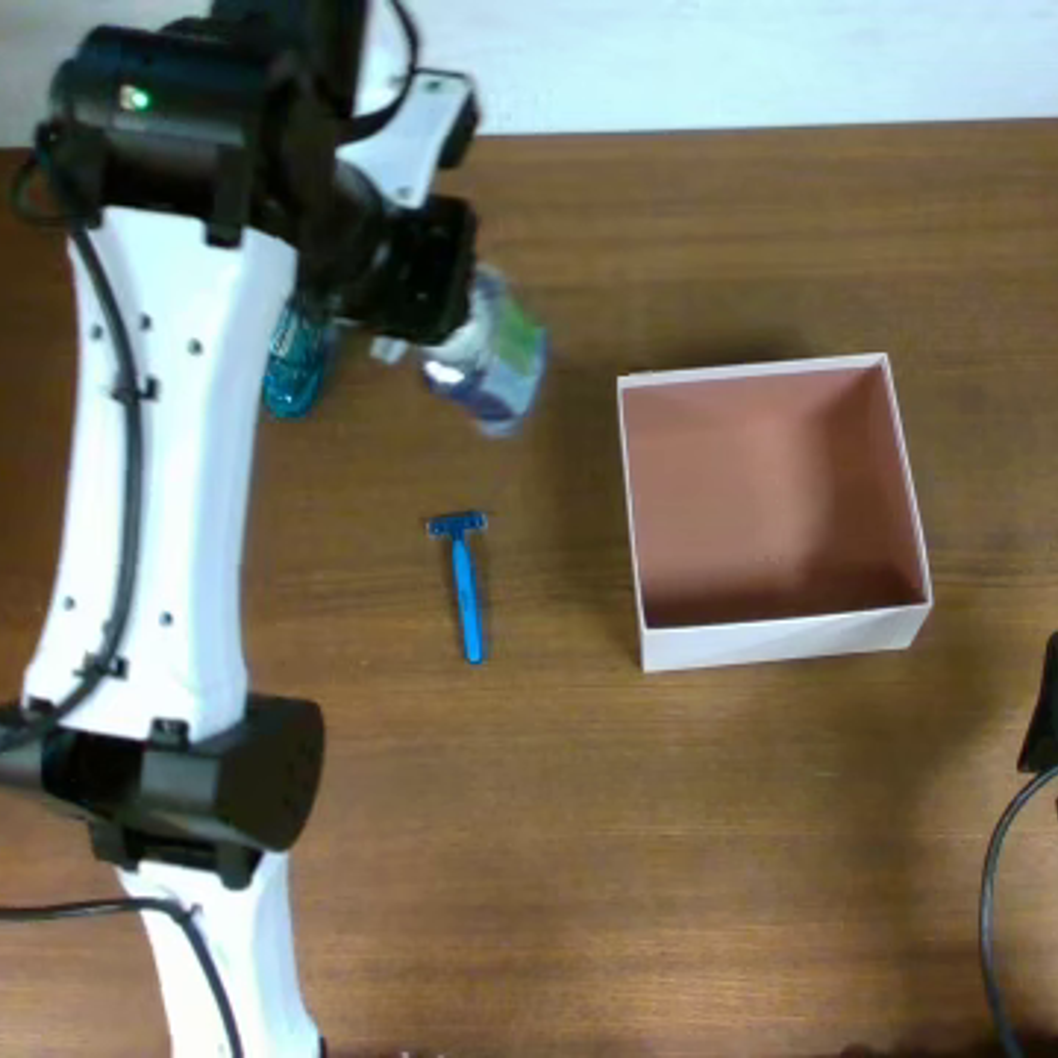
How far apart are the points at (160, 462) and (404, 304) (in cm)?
18.7
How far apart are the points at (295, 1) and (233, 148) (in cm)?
9.6
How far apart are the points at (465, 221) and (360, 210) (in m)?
0.06
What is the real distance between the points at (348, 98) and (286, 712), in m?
0.25
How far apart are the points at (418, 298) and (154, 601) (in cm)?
21.1
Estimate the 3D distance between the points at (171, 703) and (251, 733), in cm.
4.6
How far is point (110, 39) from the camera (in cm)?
45.2
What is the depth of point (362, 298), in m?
0.60
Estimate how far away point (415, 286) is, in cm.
61.2
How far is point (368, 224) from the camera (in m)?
0.57
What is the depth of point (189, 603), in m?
0.46
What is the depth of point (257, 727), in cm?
50.7
